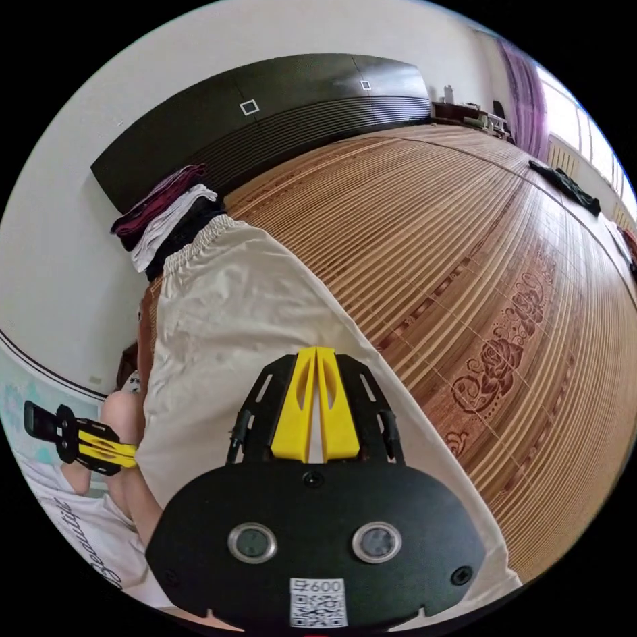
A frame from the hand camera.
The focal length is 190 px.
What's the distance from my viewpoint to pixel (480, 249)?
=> 17.7 cm.
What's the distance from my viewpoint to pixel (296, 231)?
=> 27.6 cm.
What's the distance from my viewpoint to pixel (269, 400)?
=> 7.5 cm.
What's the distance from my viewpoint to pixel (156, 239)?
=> 33.4 cm.
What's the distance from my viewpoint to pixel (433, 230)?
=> 20.8 cm.
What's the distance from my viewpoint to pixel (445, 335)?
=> 14.7 cm.
